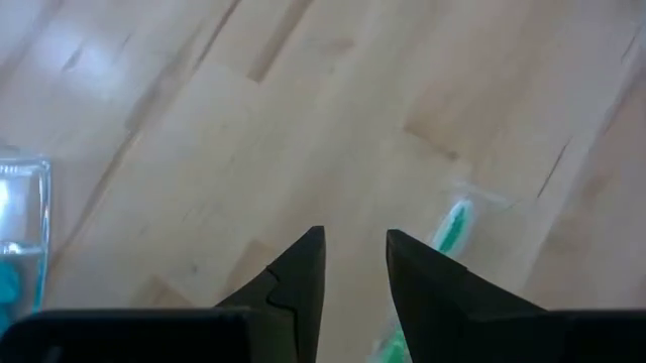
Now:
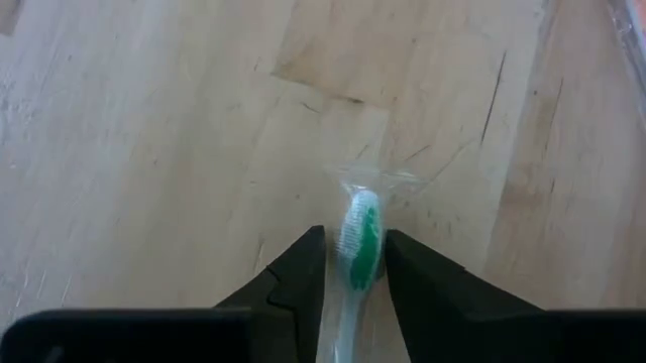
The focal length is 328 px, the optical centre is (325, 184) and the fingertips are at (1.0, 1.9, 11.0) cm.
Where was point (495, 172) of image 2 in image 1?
[543, 222]
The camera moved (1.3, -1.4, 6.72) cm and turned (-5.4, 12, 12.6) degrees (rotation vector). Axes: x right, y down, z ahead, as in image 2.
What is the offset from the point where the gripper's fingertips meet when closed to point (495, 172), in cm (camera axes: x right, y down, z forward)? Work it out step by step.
Same point in image 1: (543, 222)
Lens distortion: small
Corrected for the turn = (543, 222) rotated by (5.4, -12, -12.6) degrees = (455, 152)
Parallax in x = 455 - 495 = -40 px
Pixels from centre = 455 - 325 = 130 px
Depth = (focal length · move right - pixels from centre · move ahead) / parallax = (328 · 1.3 - 130 · 6.72) / (-40) = (426.4 - 873.6) / (-40) = -447.2 / (-40) = 11.2 cm
Right of the camera = (x - centre x) · depth / focal length = (495 - 325) · 11.2 / 328 = 5.8 cm
Down from the camera = (y - centre y) · depth / focal length = (172 - 184) · 11.2 / 328 = -0.4 cm
Offset = (right, down, depth) - fingertips = (5.8, -0.4, 11.2) - (1.0, 1.9, 11.0) = (4.8, -2.3, 0.2) cm
If I closed now, would that point be between the fingertips? no
